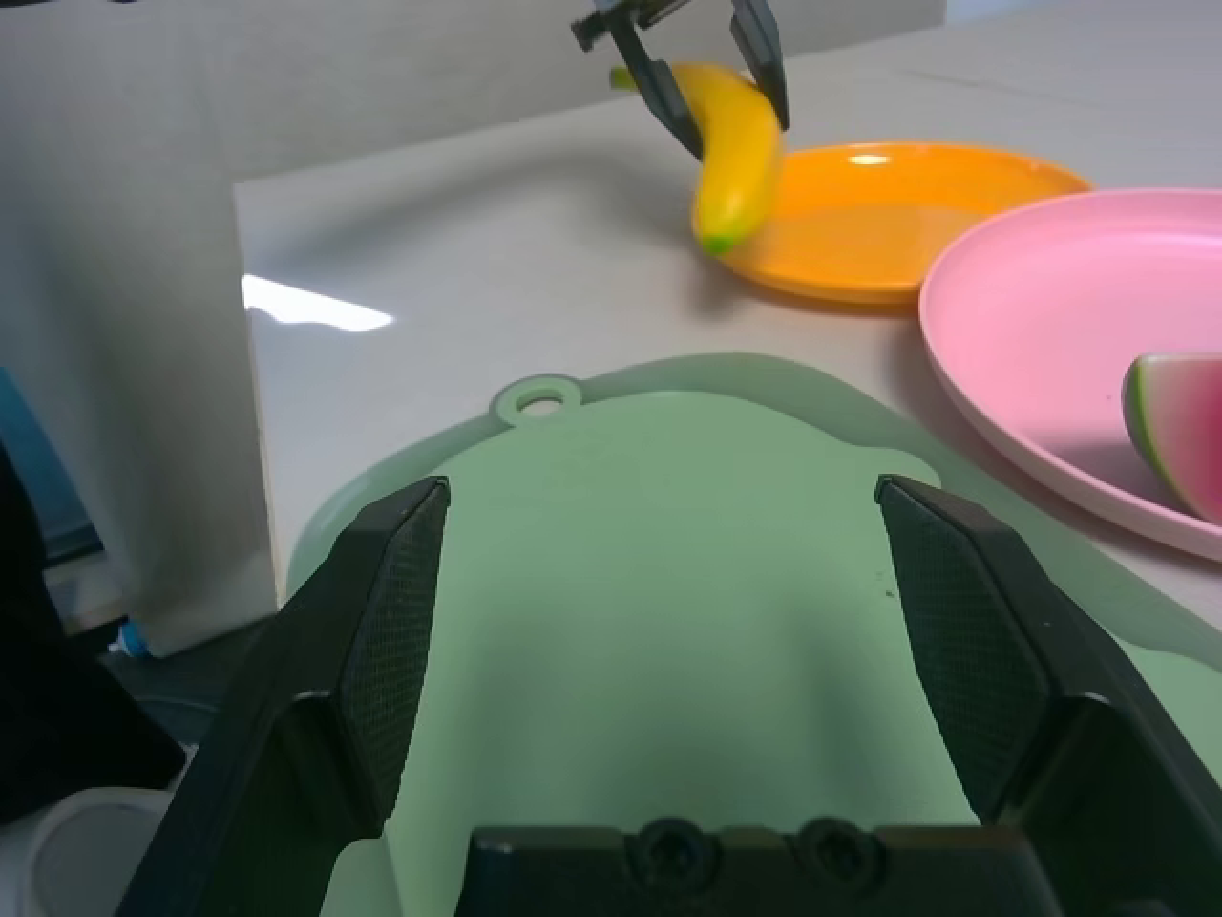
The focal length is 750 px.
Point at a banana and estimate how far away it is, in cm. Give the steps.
Location: (736, 119)
Opposite edges: (703, 158), (782, 148)
Apparent size = sqrt((782 - 703)^2 + (158 - 148)^2) = 80 px
Physical size ≈ 3.7 cm
Distance = focal length * physical size / apparent size = 750 * 3.7 / 80 = 34.7 cm
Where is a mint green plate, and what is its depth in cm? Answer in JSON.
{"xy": [669, 631], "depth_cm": 22.0}
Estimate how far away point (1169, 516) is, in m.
0.201
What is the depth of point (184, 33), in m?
0.728
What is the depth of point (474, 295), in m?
0.409
